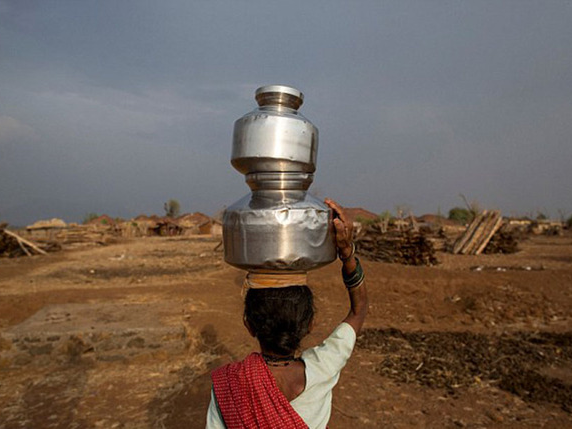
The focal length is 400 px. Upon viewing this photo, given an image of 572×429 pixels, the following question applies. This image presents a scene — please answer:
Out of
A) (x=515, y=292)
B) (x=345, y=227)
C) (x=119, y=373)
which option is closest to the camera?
(x=345, y=227)

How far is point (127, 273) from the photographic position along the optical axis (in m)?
9.83

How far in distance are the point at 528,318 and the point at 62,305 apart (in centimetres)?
659

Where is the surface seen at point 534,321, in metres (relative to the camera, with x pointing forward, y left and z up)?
(5.89, -3.61, -1.55)

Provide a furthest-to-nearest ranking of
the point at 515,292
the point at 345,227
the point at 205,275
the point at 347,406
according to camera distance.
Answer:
the point at 205,275 > the point at 515,292 > the point at 347,406 > the point at 345,227

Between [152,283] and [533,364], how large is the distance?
22.0ft

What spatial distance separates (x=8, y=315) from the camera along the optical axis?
5.79 meters

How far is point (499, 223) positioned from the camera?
45.4 ft

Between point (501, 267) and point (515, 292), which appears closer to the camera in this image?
point (515, 292)

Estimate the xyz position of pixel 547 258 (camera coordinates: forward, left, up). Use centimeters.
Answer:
(1203, -774, -130)

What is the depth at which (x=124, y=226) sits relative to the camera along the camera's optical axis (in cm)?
2617

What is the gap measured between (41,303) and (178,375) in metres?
3.56

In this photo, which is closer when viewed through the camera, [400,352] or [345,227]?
[345,227]

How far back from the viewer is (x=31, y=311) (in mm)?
5879

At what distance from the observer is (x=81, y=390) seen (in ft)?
11.6

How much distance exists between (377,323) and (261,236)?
16.7 ft

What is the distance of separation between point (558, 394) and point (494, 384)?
0.49 metres

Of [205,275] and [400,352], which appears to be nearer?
[400,352]

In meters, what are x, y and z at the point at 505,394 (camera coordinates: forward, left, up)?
(3.53, -1.91, -1.57)

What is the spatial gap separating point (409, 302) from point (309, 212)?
607 centimetres

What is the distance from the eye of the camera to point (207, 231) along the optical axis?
3221 cm

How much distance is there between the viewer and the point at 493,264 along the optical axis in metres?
10.8

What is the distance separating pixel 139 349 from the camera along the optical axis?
13.7ft
